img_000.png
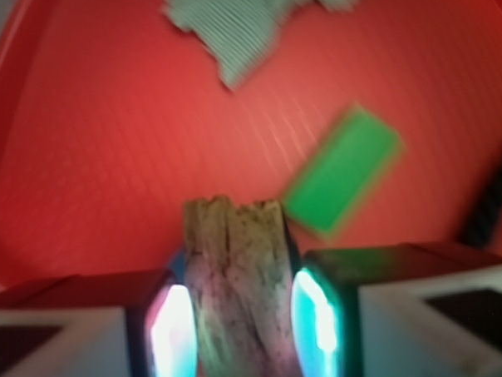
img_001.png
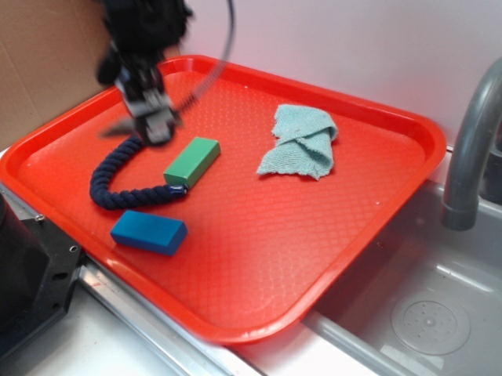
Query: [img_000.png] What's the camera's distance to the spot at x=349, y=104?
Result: 15.4 centimetres
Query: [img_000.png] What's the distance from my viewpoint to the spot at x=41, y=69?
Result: 15.5 centimetres
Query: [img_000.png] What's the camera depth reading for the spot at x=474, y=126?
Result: 15.4 centimetres
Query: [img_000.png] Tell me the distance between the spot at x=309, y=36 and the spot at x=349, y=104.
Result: 4.4 centimetres
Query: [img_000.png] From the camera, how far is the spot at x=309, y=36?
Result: 15.3 centimetres
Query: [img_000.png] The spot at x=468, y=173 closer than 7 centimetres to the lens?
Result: No
